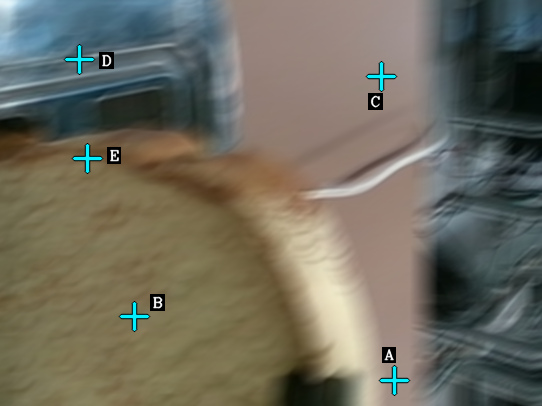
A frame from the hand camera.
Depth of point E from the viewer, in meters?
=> 0.174 meters
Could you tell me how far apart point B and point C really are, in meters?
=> 0.550 meters
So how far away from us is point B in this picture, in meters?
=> 0.181 meters
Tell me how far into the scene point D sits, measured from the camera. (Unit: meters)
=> 0.220 meters
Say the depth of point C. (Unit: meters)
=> 0.692 meters
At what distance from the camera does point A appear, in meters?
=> 0.831 meters
